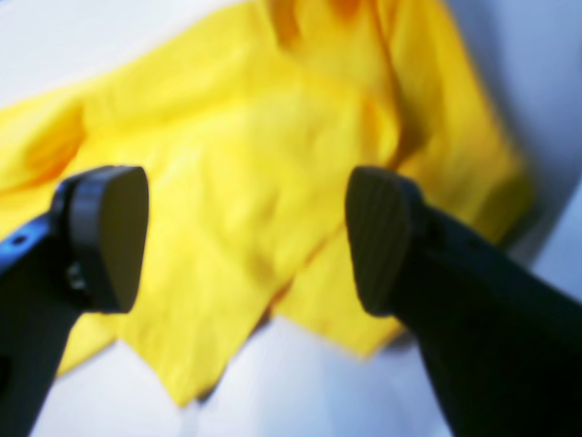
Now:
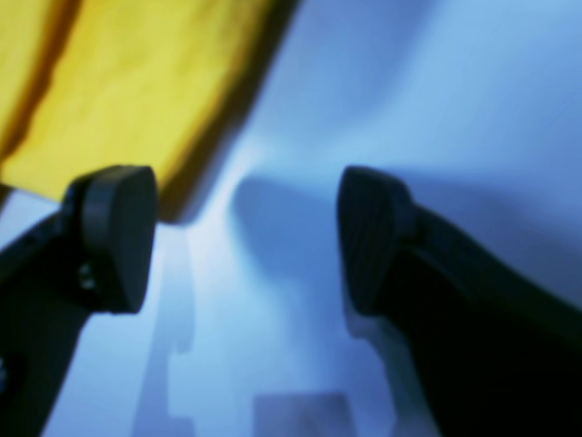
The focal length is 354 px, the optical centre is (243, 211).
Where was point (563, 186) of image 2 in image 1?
out of view
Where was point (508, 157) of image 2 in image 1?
out of view
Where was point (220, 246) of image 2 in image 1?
out of view
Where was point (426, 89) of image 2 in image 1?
out of view
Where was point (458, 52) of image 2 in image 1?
out of view
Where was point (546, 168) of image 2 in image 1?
out of view
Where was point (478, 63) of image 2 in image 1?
out of view
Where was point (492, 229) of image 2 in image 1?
out of view
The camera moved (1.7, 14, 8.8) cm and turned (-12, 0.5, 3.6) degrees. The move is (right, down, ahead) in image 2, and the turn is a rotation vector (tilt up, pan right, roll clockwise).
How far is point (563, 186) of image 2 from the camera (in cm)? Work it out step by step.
Match in image 1: out of view, so can't triangulate
Depth ≈ 10.1 cm
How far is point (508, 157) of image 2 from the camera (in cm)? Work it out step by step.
Match in image 1: out of view, so can't triangulate
Depth ≈ 10.6 cm
